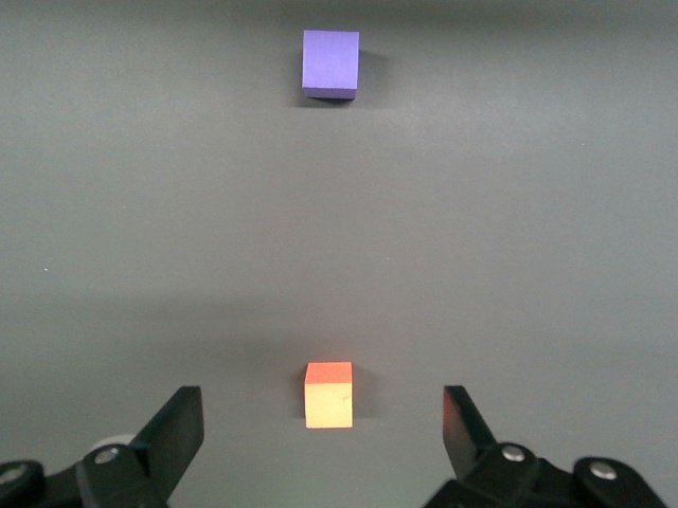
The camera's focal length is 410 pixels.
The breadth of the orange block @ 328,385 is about 0.058 m.
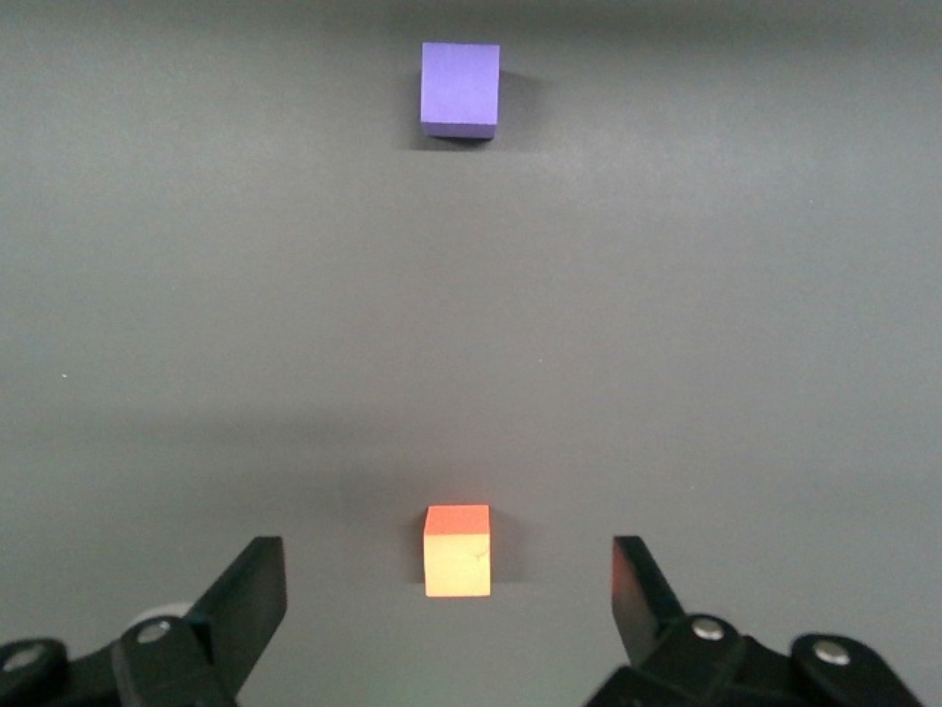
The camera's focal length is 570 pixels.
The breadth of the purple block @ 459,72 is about 0.059 m.
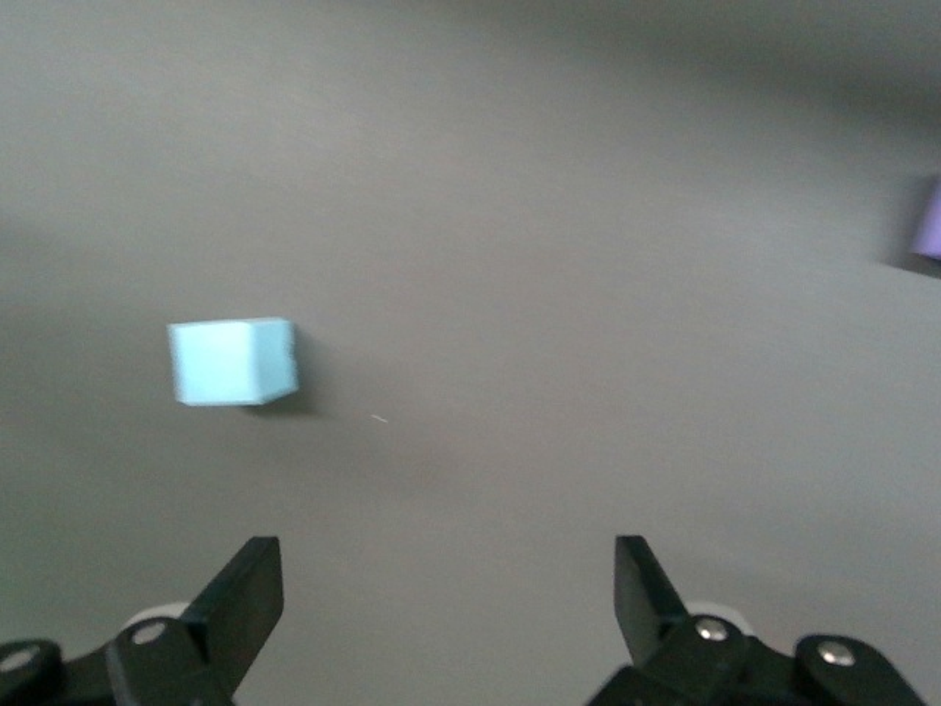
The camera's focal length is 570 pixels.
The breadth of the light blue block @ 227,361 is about 0.060 m.
